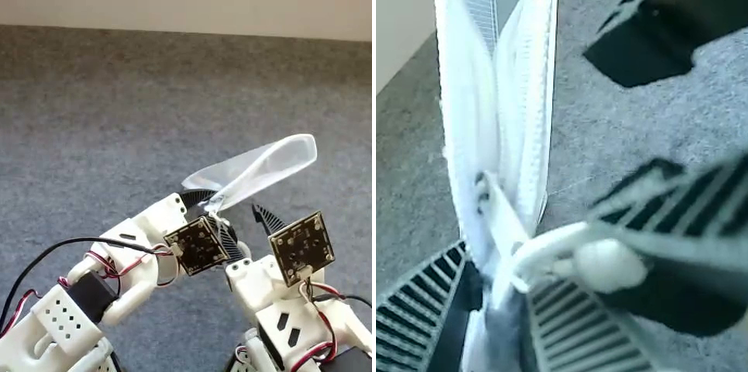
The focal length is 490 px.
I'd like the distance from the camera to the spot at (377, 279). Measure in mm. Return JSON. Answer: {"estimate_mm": 326}
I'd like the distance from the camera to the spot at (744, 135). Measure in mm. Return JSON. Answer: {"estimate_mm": 298}
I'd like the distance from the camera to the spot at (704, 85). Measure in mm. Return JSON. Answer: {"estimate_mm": 334}
